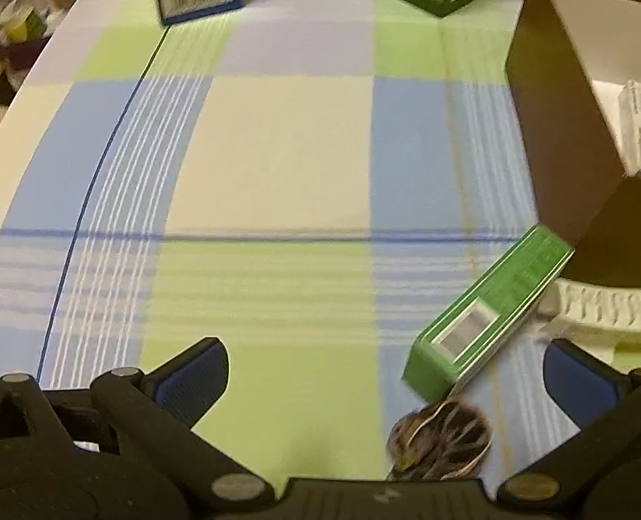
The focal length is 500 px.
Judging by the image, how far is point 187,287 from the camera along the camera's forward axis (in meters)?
0.32

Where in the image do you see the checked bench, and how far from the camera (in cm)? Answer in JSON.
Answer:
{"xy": [279, 146], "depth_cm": 38.1}

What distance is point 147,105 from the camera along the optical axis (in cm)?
40.4

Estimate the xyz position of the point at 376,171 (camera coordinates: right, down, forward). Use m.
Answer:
(0.041, -0.066, 0.368)

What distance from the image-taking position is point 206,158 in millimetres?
374

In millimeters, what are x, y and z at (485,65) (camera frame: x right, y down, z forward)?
(154, -186, 438)

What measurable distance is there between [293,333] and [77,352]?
14.2cm

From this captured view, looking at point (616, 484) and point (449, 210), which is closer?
point (616, 484)

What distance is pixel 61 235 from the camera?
338 mm

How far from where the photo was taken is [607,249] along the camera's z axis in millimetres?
274

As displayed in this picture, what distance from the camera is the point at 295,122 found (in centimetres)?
39.3

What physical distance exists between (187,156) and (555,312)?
0.28 metres

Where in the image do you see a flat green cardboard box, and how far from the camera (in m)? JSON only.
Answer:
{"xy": [483, 313], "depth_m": 0.251}

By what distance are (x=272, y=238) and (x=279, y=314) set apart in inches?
2.21

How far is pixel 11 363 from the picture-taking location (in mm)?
286

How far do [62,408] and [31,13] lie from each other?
3.335ft

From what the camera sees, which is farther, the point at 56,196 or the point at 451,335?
the point at 56,196

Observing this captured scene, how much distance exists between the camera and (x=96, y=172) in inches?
14.42
